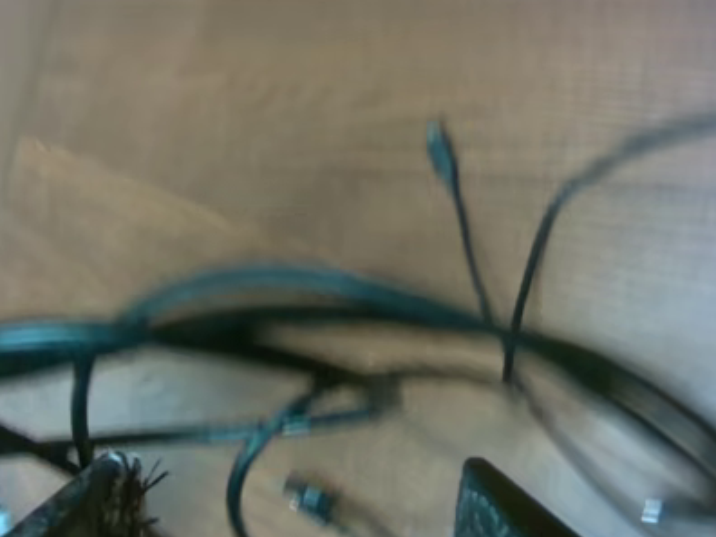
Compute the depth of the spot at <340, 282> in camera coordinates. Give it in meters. 0.412 m
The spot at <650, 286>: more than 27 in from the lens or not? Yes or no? No
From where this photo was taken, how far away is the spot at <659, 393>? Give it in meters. 0.285 m
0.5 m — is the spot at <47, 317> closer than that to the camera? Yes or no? No
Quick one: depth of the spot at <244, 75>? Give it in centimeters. 52.4 cm
